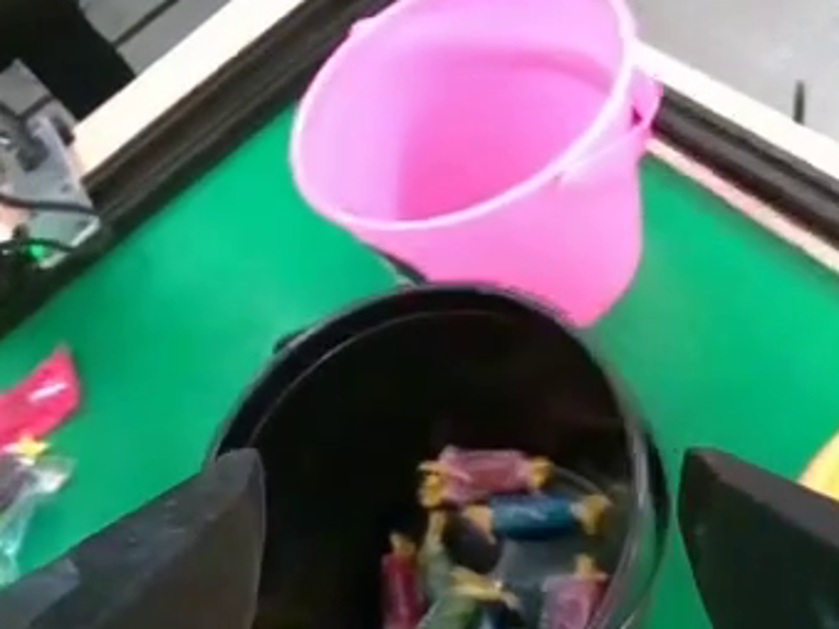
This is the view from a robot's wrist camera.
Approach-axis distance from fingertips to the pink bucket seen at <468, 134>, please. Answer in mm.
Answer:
Around 324mm forward.
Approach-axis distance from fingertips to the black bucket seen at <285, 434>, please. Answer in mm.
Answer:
Around 167mm forward.
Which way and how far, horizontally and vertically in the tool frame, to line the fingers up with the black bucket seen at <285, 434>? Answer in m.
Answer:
It's 0.056m left and 0.077m down in the gripper's frame.
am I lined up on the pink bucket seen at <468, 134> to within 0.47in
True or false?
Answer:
False.
